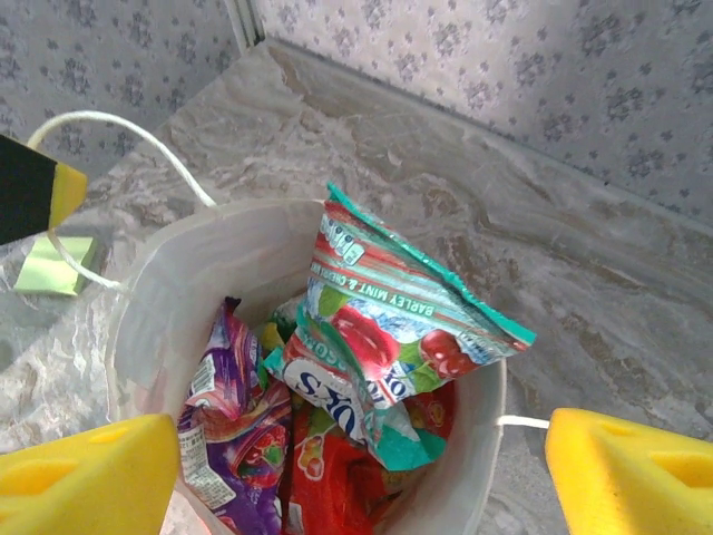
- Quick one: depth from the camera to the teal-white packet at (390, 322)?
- 21.9 cm.
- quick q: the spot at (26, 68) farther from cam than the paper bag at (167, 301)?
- Yes.
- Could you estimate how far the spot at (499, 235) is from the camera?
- 53.9 cm.
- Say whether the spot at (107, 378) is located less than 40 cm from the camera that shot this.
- Yes.
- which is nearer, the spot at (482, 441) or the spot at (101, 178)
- The spot at (482, 441).
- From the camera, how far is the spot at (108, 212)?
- 58.7 cm.
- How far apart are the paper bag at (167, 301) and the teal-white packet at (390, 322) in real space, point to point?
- 14.6 cm.
